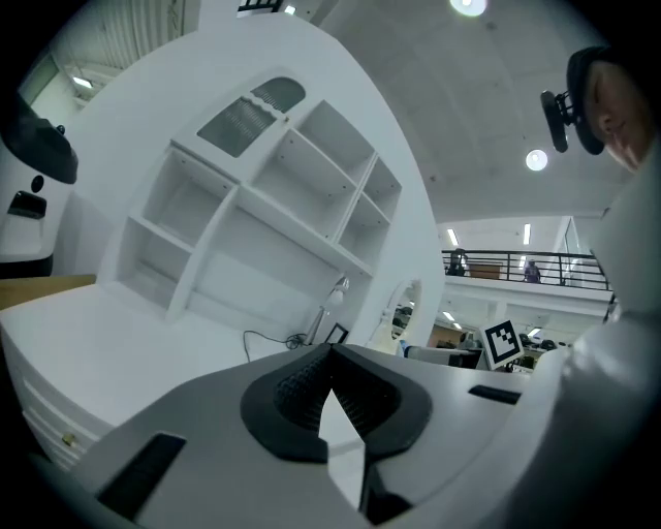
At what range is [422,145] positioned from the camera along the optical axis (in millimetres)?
3413

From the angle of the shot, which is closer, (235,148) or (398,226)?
(235,148)

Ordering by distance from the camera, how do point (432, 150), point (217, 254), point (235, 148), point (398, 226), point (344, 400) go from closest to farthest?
point (344, 400)
point (235, 148)
point (217, 254)
point (398, 226)
point (432, 150)

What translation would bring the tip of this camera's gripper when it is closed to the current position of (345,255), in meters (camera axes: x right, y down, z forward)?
(0.059, -0.094, 0.555)

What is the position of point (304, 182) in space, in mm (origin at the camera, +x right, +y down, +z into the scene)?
(-140, -453, 786)

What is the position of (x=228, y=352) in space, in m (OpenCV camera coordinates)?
(-0.333, 0.289, 0.421)

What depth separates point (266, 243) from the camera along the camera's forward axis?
2.361ft

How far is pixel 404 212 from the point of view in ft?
4.260

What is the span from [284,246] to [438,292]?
2.153 m

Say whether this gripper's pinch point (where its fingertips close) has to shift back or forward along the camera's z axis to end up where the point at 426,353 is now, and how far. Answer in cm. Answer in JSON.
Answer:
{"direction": "forward", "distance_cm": 6.7}

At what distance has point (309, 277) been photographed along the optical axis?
33.60 inches

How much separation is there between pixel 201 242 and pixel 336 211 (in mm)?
572

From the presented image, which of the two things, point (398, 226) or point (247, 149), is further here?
point (398, 226)

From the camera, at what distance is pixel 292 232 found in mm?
670

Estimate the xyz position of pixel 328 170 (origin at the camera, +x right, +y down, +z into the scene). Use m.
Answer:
(-0.004, -0.435, 0.653)

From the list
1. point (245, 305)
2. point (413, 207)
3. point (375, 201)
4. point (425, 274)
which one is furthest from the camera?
point (425, 274)

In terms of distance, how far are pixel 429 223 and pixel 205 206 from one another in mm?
2043

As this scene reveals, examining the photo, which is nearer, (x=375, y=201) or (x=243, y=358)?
(x=243, y=358)

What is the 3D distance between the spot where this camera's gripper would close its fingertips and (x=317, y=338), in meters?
0.741

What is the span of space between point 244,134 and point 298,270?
645mm

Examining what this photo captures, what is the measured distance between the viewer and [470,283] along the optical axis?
9.554 ft

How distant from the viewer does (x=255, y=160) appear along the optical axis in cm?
43.5

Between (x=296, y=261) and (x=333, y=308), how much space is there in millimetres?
334

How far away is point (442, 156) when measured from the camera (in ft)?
11.087

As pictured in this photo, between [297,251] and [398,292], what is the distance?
94.7cm

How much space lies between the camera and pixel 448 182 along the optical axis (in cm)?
393.8

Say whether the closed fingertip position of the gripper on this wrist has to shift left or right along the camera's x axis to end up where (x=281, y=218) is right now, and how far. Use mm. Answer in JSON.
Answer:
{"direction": "left", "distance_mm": 191}
